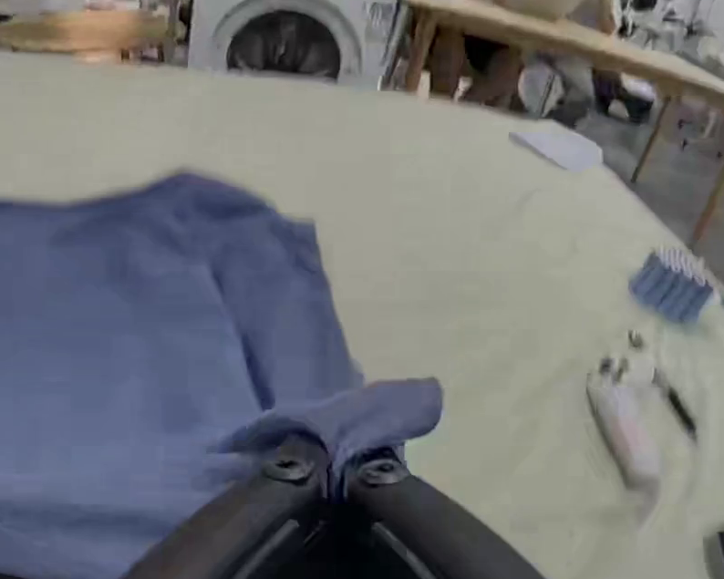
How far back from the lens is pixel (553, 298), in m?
0.548 meters
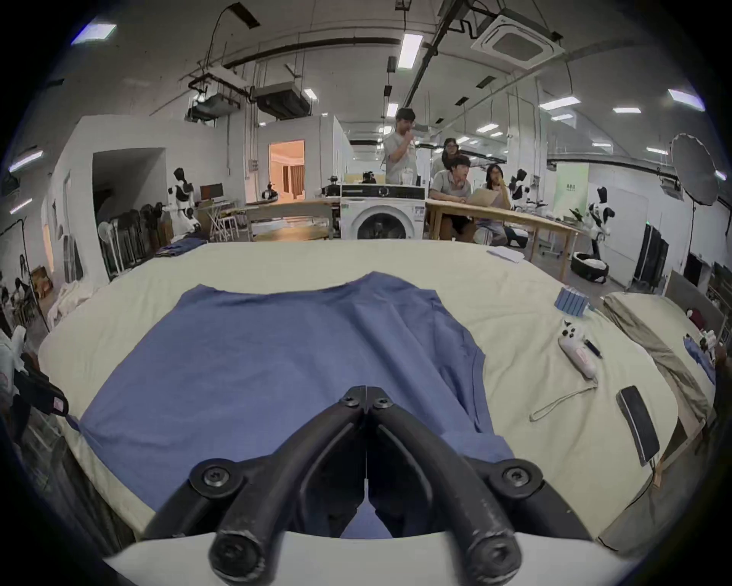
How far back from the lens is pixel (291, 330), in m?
0.365 meters
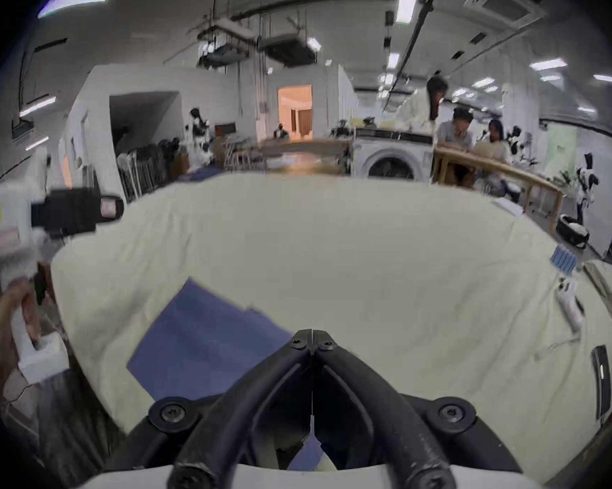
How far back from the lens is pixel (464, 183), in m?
1.607 meters
